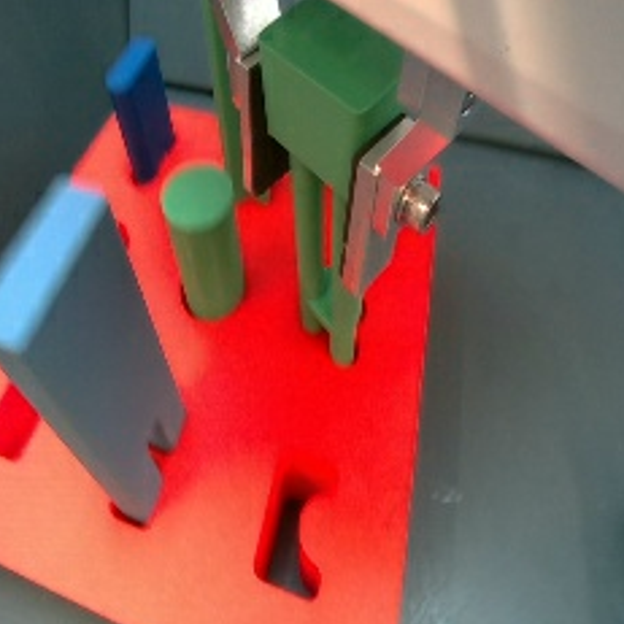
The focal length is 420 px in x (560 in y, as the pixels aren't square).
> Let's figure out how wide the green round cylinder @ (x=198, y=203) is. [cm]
2.8 cm
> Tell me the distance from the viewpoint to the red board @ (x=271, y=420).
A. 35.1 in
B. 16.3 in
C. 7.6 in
C
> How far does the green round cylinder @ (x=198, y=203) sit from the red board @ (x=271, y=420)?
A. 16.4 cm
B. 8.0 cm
B
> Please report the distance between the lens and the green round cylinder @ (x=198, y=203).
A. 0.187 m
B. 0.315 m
A
